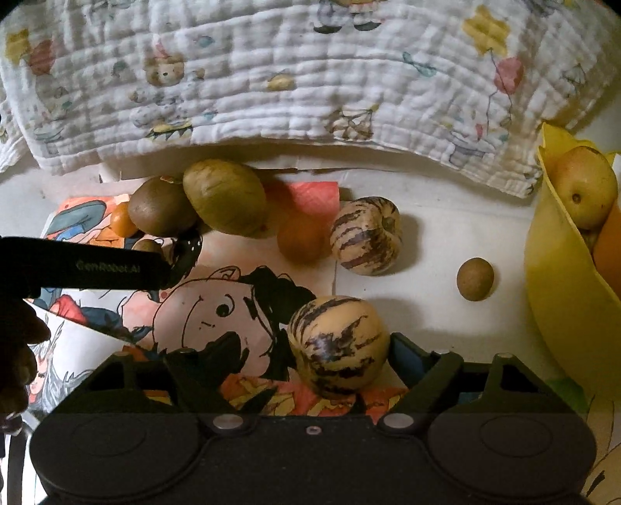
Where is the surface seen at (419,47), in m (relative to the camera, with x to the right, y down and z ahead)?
(0.058, -0.120, 0.116)

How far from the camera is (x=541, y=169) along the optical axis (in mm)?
168

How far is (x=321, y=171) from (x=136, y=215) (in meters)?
0.16

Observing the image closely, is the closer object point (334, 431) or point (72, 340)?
point (334, 431)

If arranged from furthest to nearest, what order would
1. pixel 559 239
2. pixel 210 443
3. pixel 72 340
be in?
pixel 72 340 > pixel 559 239 > pixel 210 443

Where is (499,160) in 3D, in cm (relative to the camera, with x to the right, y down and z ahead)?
(12.9, -7.4, 16.0)

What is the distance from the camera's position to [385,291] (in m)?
0.19

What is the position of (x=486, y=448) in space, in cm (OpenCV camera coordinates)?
(3.4, 3.5, 4.1)

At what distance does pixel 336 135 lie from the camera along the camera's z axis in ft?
0.57

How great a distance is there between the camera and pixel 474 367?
8.1 cm

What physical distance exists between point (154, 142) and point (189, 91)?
4.6cm

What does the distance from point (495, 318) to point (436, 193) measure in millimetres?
112

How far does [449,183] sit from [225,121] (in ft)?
0.58

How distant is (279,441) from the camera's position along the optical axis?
50 mm

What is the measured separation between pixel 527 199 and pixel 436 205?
0.293 feet

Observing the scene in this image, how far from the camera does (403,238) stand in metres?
0.21

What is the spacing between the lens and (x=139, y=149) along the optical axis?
6.72 inches

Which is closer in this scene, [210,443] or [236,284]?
[210,443]

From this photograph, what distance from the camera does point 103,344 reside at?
0.16m

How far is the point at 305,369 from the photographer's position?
0.433 feet

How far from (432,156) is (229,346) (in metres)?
0.17

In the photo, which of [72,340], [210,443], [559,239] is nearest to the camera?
[210,443]
